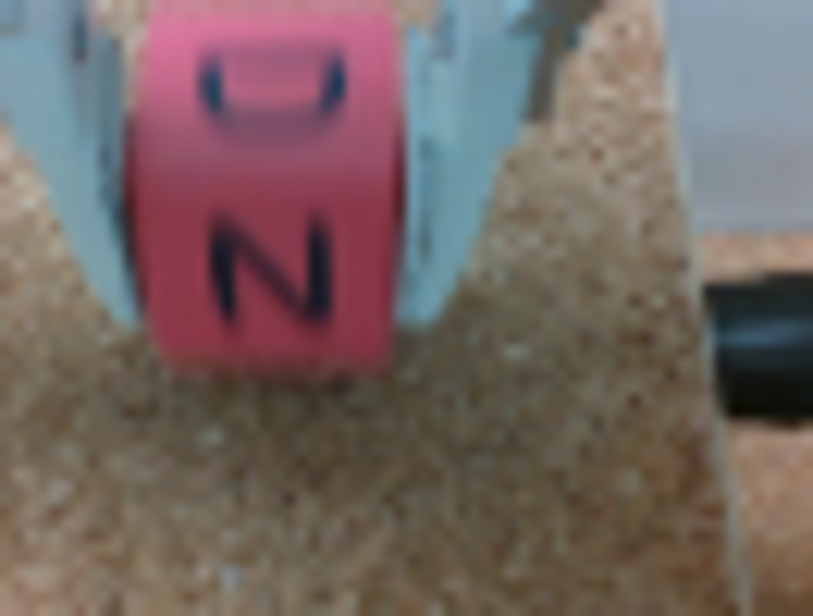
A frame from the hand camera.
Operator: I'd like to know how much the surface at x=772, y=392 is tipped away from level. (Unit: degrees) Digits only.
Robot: 67
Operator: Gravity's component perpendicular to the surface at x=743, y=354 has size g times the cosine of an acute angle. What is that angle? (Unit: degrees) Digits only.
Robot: 39
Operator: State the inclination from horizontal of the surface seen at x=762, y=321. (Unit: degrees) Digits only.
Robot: 14
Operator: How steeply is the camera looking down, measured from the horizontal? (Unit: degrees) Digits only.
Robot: 52
